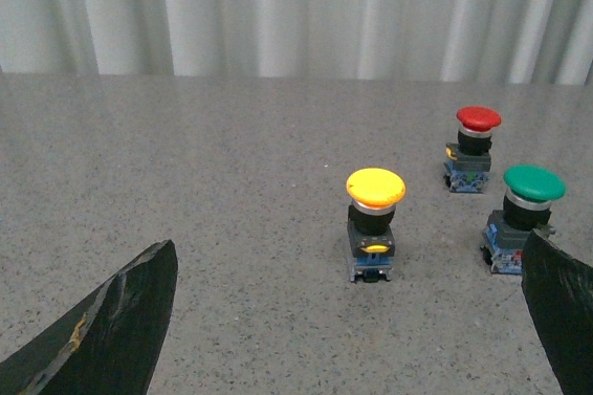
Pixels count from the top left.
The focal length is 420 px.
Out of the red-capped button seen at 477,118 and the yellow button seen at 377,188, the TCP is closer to the yellow button.
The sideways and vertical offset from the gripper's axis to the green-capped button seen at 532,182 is 0.146 metres to the right and 0.087 metres down.
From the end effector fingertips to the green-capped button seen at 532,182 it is 0.233 metres.
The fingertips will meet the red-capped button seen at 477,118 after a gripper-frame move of 0.141 metres to the right, 0.082 metres down and 0.254 metres forward.
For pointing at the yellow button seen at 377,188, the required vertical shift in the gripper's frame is down.
